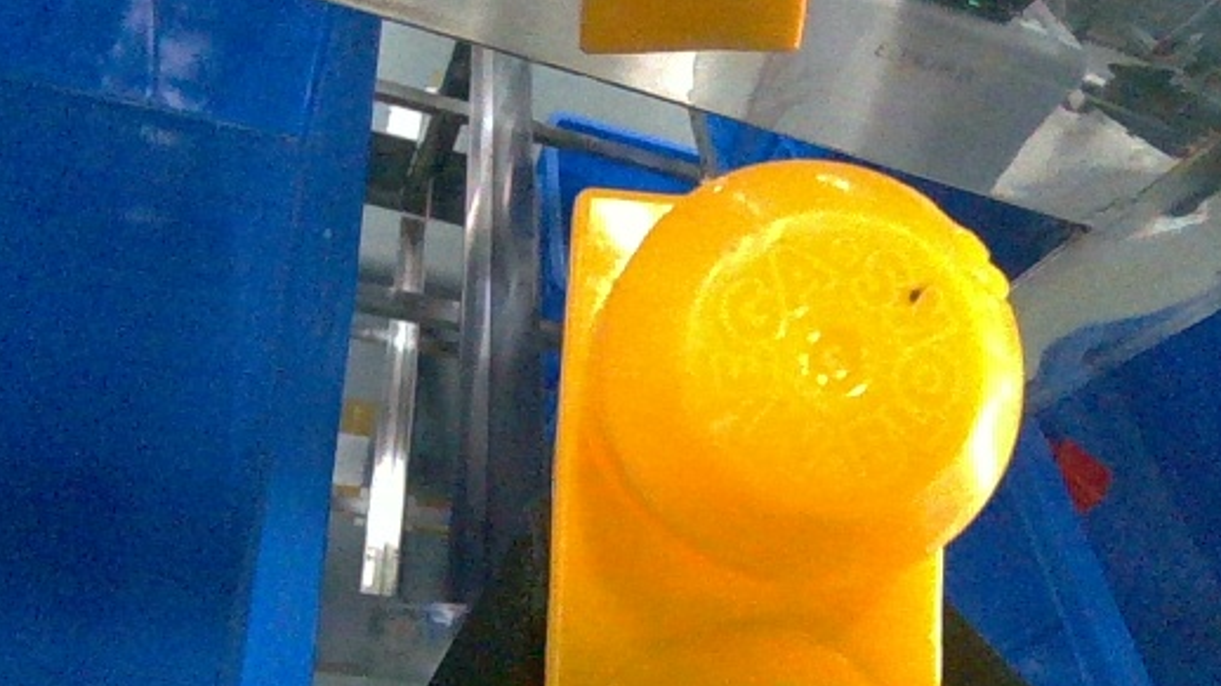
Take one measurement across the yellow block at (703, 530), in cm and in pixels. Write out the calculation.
True span ≈ 2.8 cm
Edge pixels: (551, 530), (957, 532)
Apparent span = sqrt((957 - 551)^2 + (532 - 530)^2) = 406 px
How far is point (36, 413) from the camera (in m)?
0.412
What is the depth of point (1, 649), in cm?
35.5
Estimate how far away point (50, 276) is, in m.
0.451
